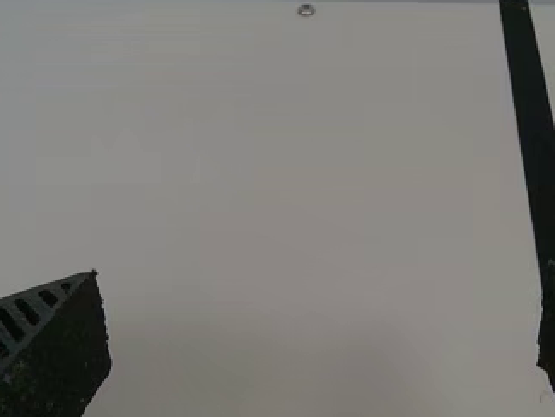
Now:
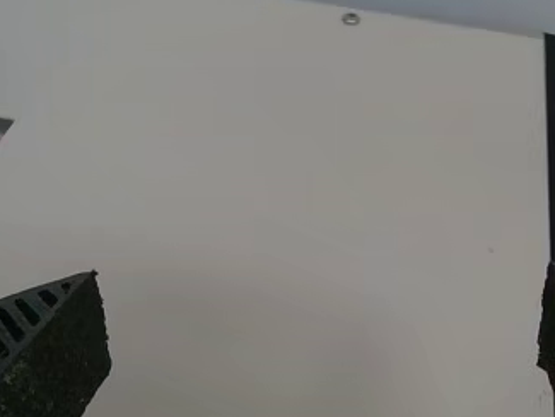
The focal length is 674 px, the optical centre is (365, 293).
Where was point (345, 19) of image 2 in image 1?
[301, 11]
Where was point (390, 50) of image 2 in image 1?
[348, 35]
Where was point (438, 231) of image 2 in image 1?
[415, 199]
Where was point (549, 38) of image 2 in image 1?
[503, 2]
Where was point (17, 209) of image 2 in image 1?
out of view
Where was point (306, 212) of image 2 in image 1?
[283, 199]
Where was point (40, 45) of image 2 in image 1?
[4, 77]
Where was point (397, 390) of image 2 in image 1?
[392, 355]
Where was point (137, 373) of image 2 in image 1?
[133, 372]
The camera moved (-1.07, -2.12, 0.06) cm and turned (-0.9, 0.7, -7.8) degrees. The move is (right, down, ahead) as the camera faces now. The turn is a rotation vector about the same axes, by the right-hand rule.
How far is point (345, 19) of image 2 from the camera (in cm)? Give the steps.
Match in image 1: (301, 11)
Lens distortion: small
Corrected for the turn = (301, 11) rotated by (0.9, -0.7, 7.8) degrees = (332, -8)
Disparity in y = -8 − 19 = -27 px
Pixels from centre = -8 − 293 = -301 px
Depth = (focal length × move down − pixels from centre × move ahead) ÷ disparity = (674 × (-2.12) − (-301) × 0.06) ÷ (-27) = (-1428.88 − (-18.06)) ÷ (-27) = -1410.82 ÷ (-27) = 52.3 cm
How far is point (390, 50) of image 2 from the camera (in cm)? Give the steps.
Match in image 1: (348, 35)
Lens distortion: small
Corrected for the turn = (348, 35) rotated by (0.9, -0.7, 7.8) degrees = (376, 22)
Disparity in y = 22 − 50 = -28 px
Pixels from centre = 22 − 293 = -271 px
Depth = (focal length × move down − pixels from centre × move ahead) ÷ disparity = (674 × (-2.12) − (-271) × 0.06) ÷ (-28) = (-1428.88 − (-16.26)) ÷ (-28) = -1412.62 ÷ (-28) = 50.5 cm
